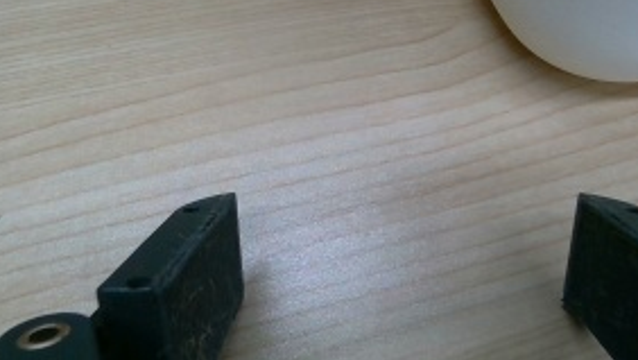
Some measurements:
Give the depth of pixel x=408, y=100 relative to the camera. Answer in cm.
14.6 centimeters

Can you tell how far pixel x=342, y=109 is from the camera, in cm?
14.5 centimeters

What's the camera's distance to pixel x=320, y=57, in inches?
6.0 inches

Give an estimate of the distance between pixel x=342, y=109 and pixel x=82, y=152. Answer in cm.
7.3 centimeters

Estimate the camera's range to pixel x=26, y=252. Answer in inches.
4.9 inches

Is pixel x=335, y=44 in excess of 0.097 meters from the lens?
yep

